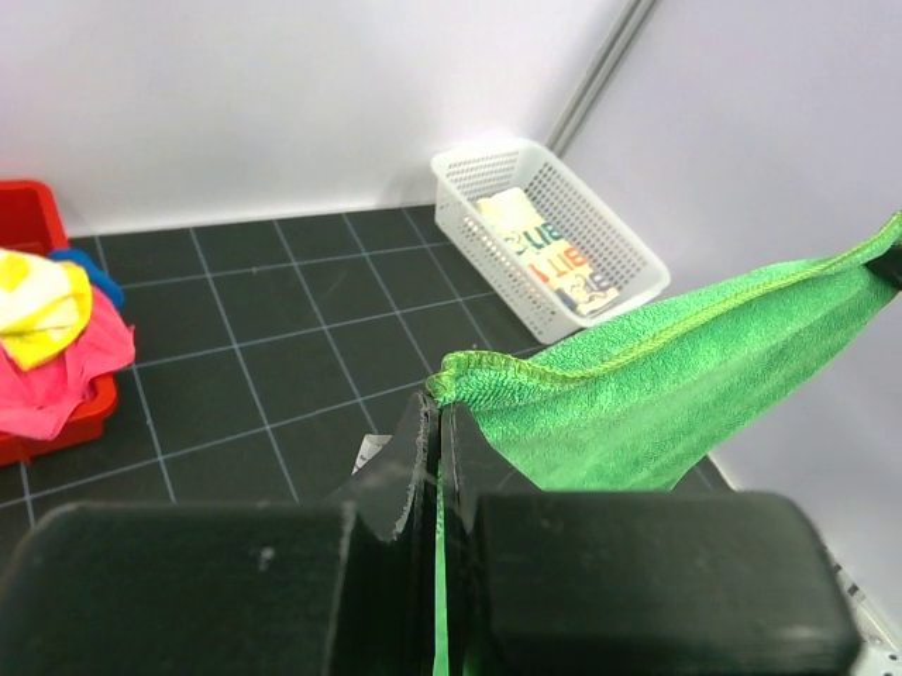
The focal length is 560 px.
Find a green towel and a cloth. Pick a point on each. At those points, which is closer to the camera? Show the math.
Green towel: pixel (618, 407), depth ≈ 19.6 cm
Cloth: pixel (45, 295), depth ≈ 44.5 cm
Depths: 19.6 < 44.5
Closer: green towel
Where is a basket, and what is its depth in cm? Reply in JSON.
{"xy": [477, 172], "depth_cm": 89.1}
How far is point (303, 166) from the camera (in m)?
0.738
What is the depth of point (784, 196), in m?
0.720
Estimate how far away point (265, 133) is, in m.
0.667
